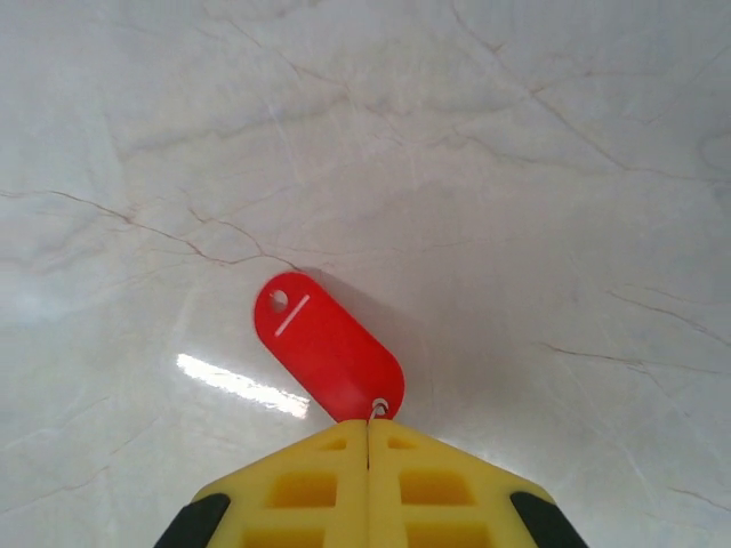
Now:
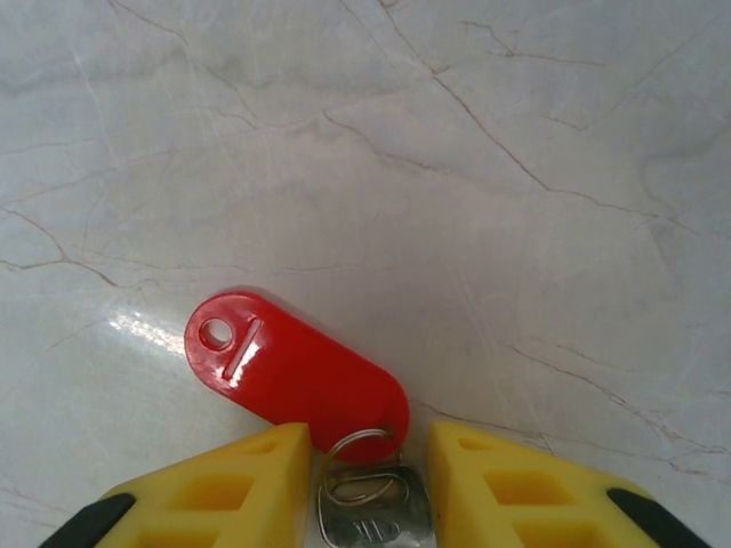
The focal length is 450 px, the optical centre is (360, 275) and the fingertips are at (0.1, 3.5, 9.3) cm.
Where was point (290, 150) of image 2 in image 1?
[429, 158]
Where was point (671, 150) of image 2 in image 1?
[722, 130]
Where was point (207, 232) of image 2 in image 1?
[369, 224]
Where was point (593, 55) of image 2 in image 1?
[651, 68]
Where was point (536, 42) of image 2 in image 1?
[607, 63]
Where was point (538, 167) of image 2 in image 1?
[618, 153]
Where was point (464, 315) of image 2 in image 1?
[570, 271]
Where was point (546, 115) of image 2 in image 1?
[620, 115]
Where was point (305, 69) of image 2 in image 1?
[437, 99]
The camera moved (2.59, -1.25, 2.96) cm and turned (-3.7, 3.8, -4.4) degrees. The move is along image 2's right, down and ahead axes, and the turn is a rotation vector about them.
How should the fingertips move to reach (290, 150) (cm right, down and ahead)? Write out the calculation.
In image 1: (429, 158)
Lens distortion: small
Corrected for the turn = (429, 158) rotated by (3.7, -3.8, 4.4) degrees = (410, 132)
Parallax in x = 410 - 290 = 120 px
Pixels from centre = 410 - 360 = 50 px
Depth = (focal length × move right - pixels from centre × move ahead) / parallax = (450 × 2.59 - 50 × 2.96) / 120 = (1165.5 - 148) / 120 = 1017.5 / 120 = 8.5 cm
Right of the camera = (x - centre x) × depth / focal length = (290 - 360) × 8.5 / 450 = -1.3 cm
Down from the camera = (y - centre y) × depth / focal length = (150 - 275) × 8.5 / 450 = -2.4 cm
From the fingertips = (right, down, depth) - fingertips = (-1.3, -2.4, 8.5) - (0.1, 3.5, 9.3) = (-1.4, -5.9, -0.8) cm
Between the fingers? no
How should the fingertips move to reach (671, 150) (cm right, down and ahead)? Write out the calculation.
In image 1: (722, 130)
Lens distortion: small, but there's too little parallax to triangulate reliably
Depth by eye ≈ 8.2 cm
Right of the camera = (x - centre x) × depth / focal length = (671 - 360) × 8.2 / 450 = 5.7 cm
Down from the camera = (y - centre y) × depth / focal length = (150 - 275) × 8.2 / 450 = -2.3 cm
From the fingertips = (right, down, depth) - fingertips = (5.7, -2.3, 8.2) - (0.1, 3.5, 9.3) = (5.6, -5.8, -1.1) cm
Between the fingers? no
